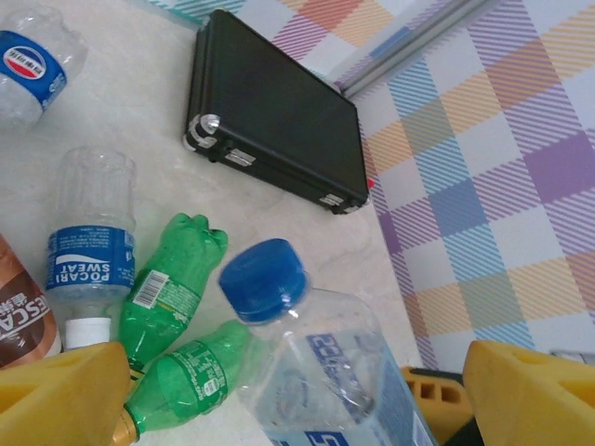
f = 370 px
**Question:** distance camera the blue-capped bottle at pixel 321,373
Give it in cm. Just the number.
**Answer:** 12.9

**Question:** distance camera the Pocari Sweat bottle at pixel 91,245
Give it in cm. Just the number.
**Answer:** 27.2

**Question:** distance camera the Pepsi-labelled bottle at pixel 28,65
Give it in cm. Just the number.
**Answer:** 28.8

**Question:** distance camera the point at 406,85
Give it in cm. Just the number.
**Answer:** 75.3

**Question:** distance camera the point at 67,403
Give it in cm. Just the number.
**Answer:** 6.9

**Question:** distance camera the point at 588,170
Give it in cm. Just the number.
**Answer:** 55.2

